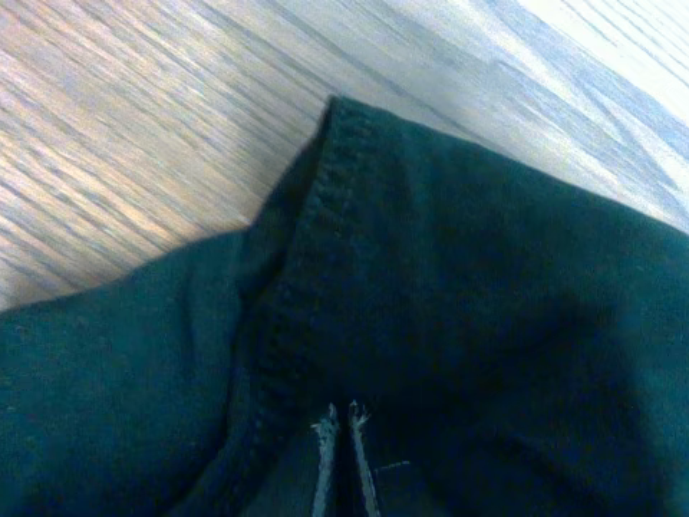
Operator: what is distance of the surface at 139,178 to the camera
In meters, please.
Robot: Approx. 0.118 meters.
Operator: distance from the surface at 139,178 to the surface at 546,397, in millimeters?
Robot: Approx. 118 millimeters.
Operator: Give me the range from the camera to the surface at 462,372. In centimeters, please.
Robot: Approx. 11.6 centimeters.
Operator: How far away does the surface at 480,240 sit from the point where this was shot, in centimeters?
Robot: Approx. 12.4 centimeters.
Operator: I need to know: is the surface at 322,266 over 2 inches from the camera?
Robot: Yes.
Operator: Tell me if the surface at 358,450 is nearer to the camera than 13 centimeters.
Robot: Yes.
